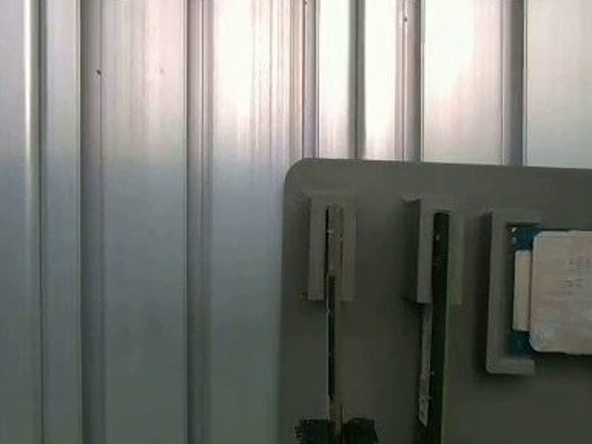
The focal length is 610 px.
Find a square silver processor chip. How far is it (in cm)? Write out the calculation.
Pixel: (586, 309)
Endpoints: (585, 354), (589, 232)
Span in the image = sqrt((589 - 585)**2 + (354 - 232)**2) = 122 px
Physical span ~ 4.3 cm
Distance from the camera = focal length * physical span / span in the image = 610 * 4.3 / 122 = 21.5 cm
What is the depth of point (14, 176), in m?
0.23
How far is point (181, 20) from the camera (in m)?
0.23
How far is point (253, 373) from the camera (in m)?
0.23
